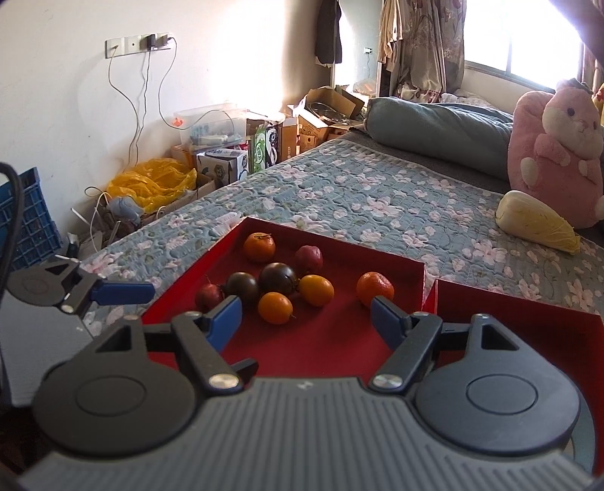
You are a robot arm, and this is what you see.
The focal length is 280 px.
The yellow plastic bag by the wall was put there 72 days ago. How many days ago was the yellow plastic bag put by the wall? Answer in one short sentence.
It was put there 72 days ago.
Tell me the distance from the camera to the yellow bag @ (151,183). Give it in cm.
104.1 cm.
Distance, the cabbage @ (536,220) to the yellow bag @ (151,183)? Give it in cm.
126.8 cm.
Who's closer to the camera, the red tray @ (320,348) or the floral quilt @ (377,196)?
The red tray.
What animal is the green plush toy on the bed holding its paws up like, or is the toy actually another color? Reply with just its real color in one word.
Pink
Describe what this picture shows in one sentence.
A robot gripper is in front of a bed with a floral cover, where a red box holds several small round fruits and a plush toy sits near a napa cabbage, with boxes and bags cluttered along the wall.
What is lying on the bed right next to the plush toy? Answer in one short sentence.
A napa cabbage is lying next to the plush toy.
